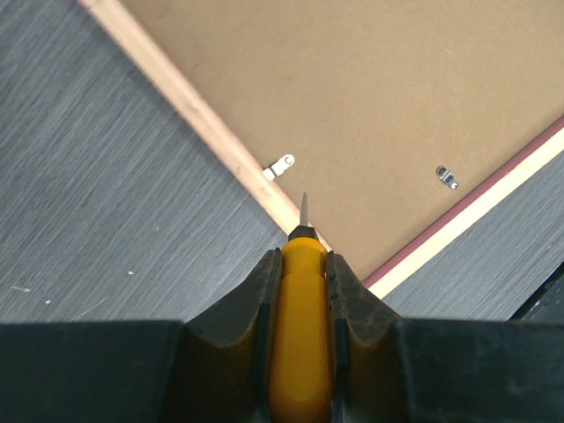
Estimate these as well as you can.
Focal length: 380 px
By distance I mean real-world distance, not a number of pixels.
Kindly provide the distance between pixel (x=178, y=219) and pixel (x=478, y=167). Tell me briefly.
~22.1 centimeters

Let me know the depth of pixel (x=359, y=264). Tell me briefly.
Somewhere near 28.8 centimeters.

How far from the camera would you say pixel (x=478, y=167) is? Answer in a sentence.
Pixel (x=478, y=167) sits about 27.7 centimeters away.

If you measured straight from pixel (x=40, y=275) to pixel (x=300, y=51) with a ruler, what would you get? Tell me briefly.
Just about 22.0 centimeters.

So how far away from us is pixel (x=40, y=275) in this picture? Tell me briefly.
About 25.7 centimeters.

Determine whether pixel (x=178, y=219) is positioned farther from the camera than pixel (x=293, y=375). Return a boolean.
True

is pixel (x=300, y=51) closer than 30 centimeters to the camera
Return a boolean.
True

